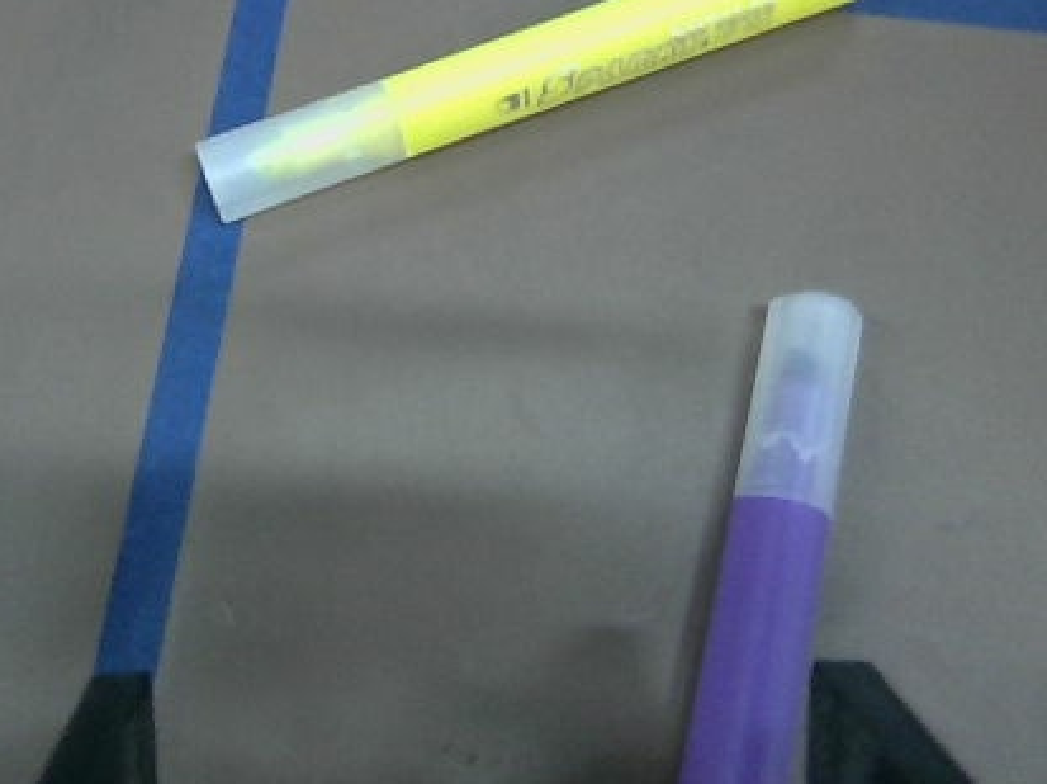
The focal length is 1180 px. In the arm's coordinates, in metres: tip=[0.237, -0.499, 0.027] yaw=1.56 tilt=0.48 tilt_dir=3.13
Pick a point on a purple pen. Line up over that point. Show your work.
Purple pen: pixel (746, 721)
Spot straight below the gripper: (466, 707)
Error right in the picture ≈ 0.041 m
Error up in the picture ≈ -0.004 m
Picture right, in the arm's axes = (cos(yaw), sin(yaw)) = (cos(1.56), sin(1.56)) = (0.011, 1.000)
Picture up, in the arm's axes = (-sin(yaw), cos(yaw)) = (-1.000, 0.011)
Move = error right × picture right + error up × picture up = 0.041 × (0.011, 1.000) + (-0.004) × (-1.000, 0.011) = (0.004, 0.041) m
Target = tip + move = (0.237, -0.499) + (0.004, 0.041) = (0.241, -0.458) m
Length of the move = √(0.004² + 0.041²) = 0.041 m
Lined up before the move (within 0.02 m)? 0.041 ≥ 0.02, so no
